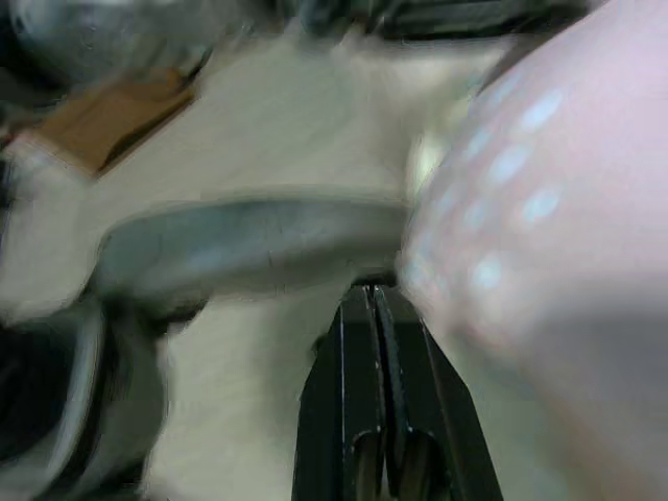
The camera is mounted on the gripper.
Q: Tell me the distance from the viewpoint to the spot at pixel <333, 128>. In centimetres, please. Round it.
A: 85 centimetres
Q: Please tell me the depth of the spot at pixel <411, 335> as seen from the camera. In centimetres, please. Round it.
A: 8 centimetres
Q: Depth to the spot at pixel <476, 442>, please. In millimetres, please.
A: 73 millimetres
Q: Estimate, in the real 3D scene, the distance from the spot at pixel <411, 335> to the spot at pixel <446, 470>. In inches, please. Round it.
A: 1 inch
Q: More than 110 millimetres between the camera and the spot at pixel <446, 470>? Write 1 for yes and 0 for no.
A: 0
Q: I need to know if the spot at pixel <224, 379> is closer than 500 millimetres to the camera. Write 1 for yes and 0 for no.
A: 0
